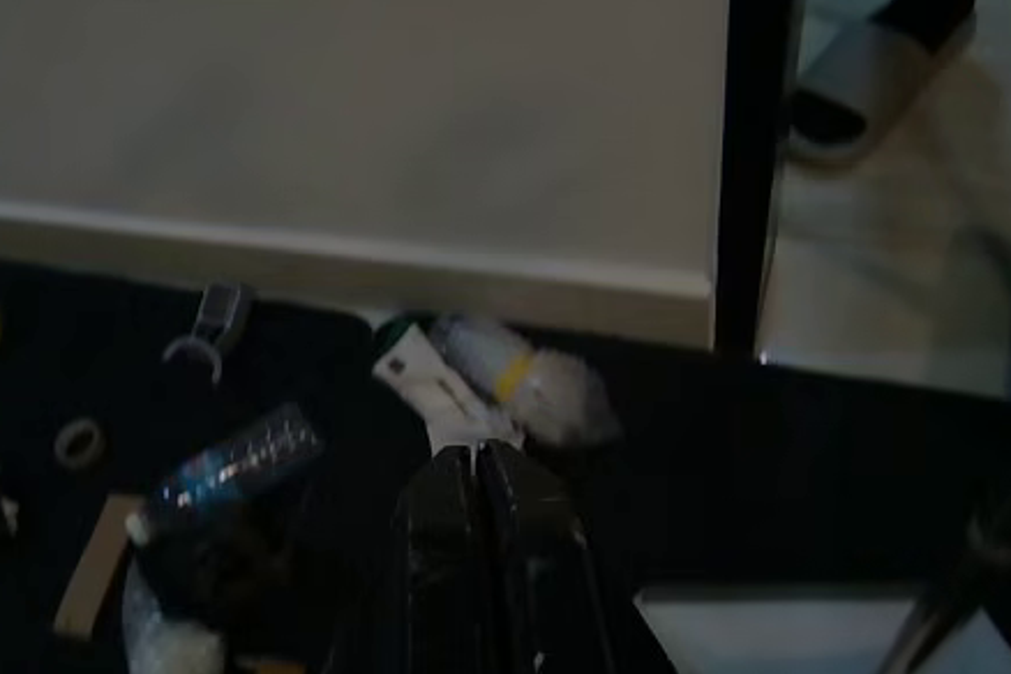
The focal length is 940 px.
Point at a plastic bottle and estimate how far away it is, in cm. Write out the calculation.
Pixel: (278, 444)
Endpoints: (128, 531), (311, 427)
Size in the image = sqrt((311 - 128)^2 + (531 - 427)^2) = 210 px
Real size: about 17.5 cm
Depth = focal length * real size / size in the image = 940 * 17.5 / 210 = 78.3 cm
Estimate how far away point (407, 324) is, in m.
0.827
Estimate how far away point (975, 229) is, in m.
0.819
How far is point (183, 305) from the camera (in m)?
0.931
